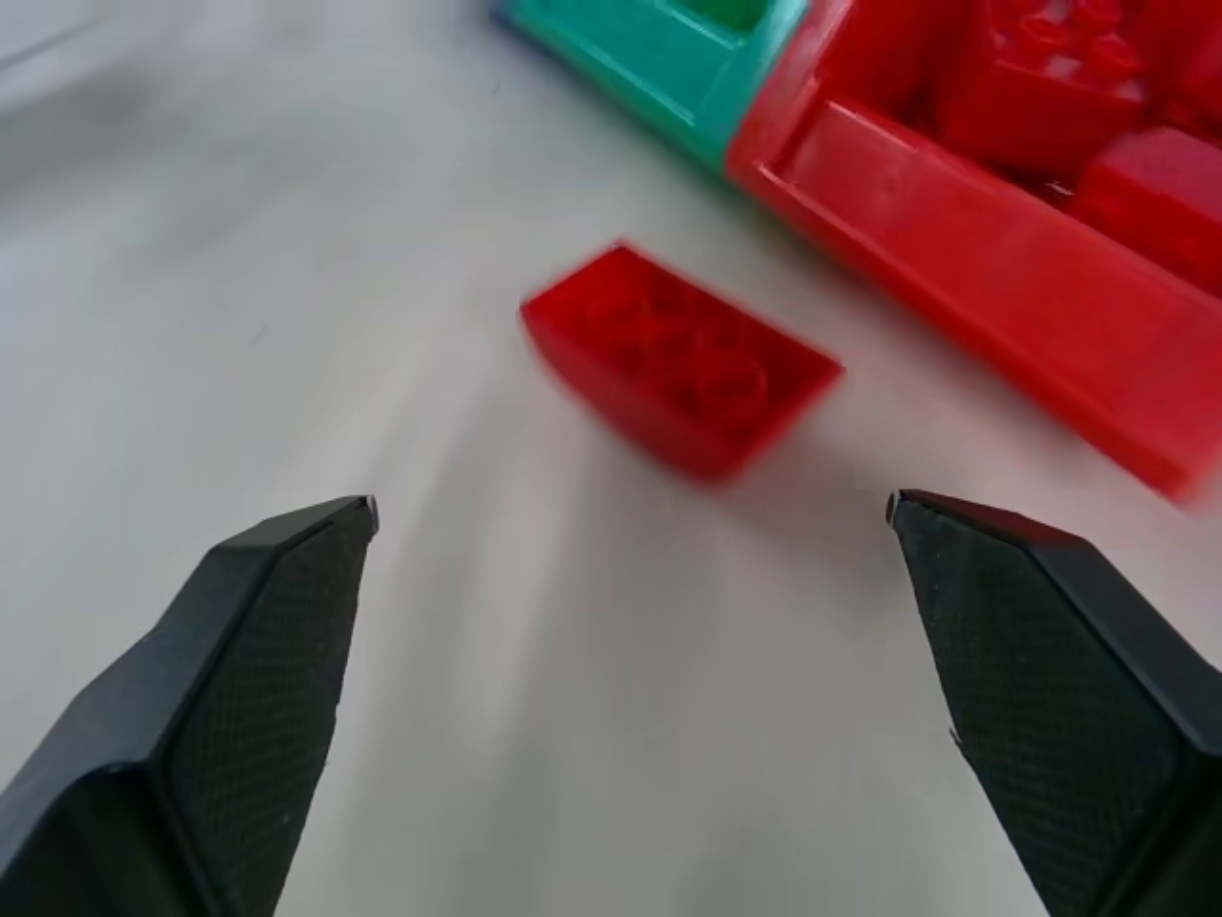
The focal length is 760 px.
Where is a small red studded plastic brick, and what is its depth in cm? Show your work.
Position in the image: (676, 375)
Endpoints: (628, 437), (707, 292)
Span in pixels = √((707 − 628)² + (437 − 292)²) = 165 px
True span ≈ 3.5 cm
Depth = focal length × true span / span in pixels = 760 × 3.5 / 165 = 16.1 cm
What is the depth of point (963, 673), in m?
0.083
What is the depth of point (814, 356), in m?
0.150
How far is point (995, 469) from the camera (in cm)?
14.7
